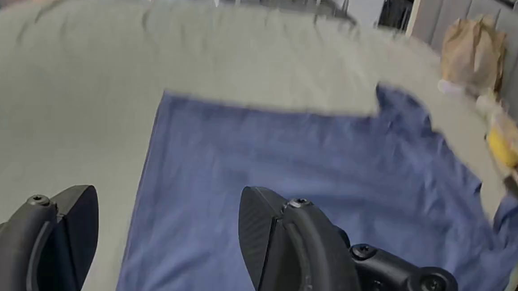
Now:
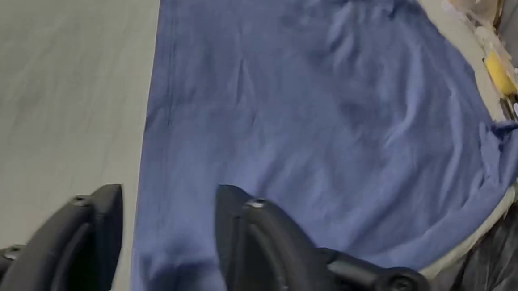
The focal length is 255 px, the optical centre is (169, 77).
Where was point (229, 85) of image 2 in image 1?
[147, 261]
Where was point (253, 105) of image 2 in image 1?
[166, 284]
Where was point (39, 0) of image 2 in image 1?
[2, 138]
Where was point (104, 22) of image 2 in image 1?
[49, 177]
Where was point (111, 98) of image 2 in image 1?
hidden
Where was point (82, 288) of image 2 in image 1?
on the gripper
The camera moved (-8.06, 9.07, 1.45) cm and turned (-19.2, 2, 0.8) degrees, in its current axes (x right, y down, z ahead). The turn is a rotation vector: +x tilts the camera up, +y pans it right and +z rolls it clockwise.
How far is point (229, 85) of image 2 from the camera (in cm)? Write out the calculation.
In image 1: (147, 261)
Lens distortion: too large to triangulate
Depth by eye ≈ 22.7 cm
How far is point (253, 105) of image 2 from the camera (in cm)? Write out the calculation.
In image 1: (166, 284)
Lens distortion: too large to triangulate
Depth by eye ≈ 21.3 cm
